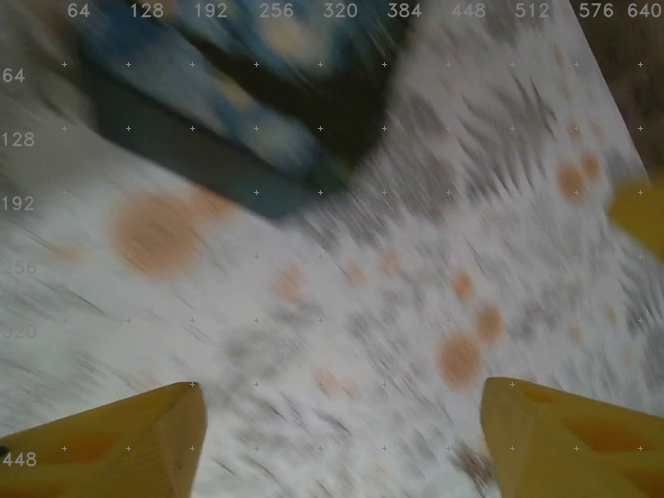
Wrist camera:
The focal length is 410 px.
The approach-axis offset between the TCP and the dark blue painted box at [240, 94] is 10.9 centimetres.
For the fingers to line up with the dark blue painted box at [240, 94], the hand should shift 4.2 centimetres to the left.
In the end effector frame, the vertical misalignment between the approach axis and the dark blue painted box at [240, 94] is 5.7 centimetres up.
